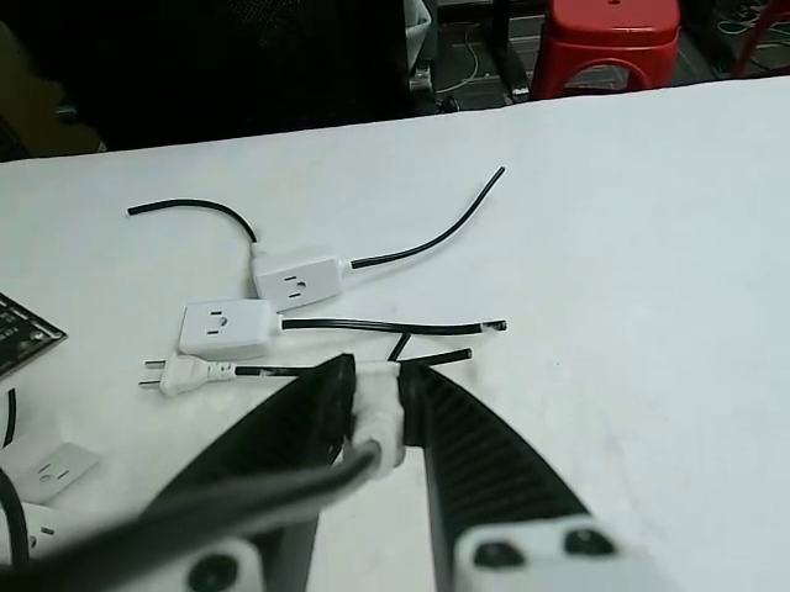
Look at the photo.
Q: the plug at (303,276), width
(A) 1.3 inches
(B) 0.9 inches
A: A
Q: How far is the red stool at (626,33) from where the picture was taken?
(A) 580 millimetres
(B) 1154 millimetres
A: B
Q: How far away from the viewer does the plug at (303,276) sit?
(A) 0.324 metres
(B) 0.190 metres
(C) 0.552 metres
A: A
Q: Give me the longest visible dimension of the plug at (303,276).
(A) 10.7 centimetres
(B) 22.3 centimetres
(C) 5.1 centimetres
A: C
